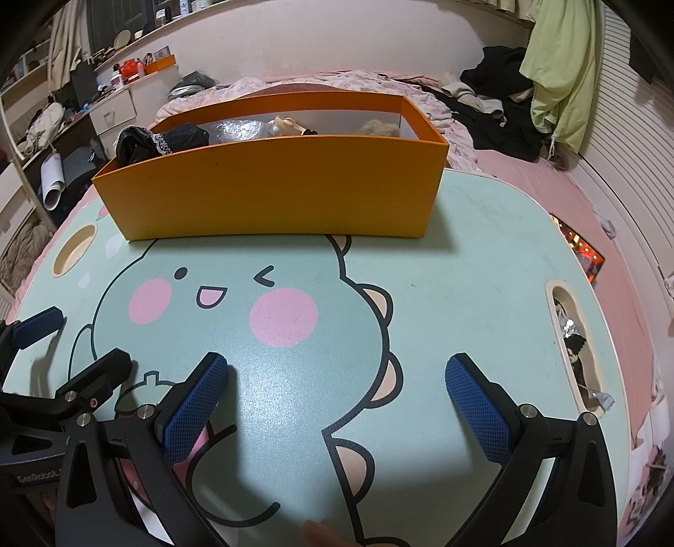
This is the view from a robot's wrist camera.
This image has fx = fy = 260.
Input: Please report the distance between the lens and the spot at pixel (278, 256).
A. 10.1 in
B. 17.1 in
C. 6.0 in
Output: C
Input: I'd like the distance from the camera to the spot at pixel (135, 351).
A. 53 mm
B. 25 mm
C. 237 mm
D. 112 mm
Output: D
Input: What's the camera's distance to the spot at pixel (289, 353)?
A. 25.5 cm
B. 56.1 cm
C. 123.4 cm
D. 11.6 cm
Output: D
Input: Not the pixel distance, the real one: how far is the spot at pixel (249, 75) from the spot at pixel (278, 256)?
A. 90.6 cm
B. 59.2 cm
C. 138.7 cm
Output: C
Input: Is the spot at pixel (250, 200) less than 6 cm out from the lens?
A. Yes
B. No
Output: B
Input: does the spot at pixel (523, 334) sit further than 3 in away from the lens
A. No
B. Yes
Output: B
